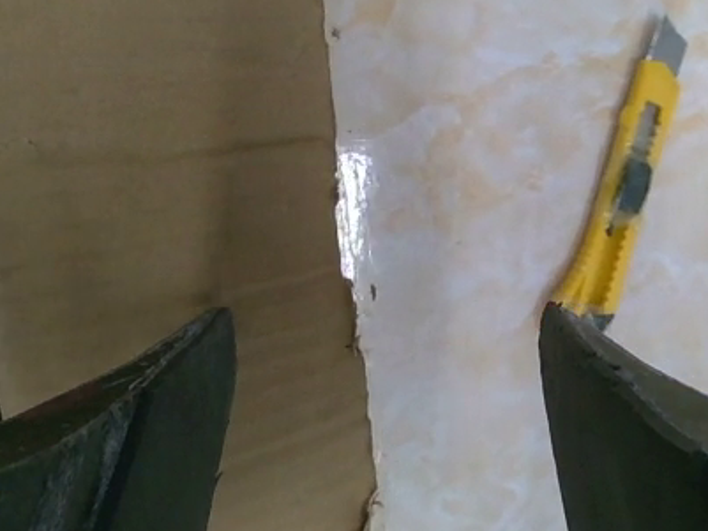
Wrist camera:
Seen from the camera, the yellow utility knife at (625,196) lies at a depth of 0.289 metres.
Of point (364,20) and point (518,332), the one nearer the lens is point (364,20).
The distance from the yellow utility knife at (625,196) to point (55,480) is 0.265 metres.
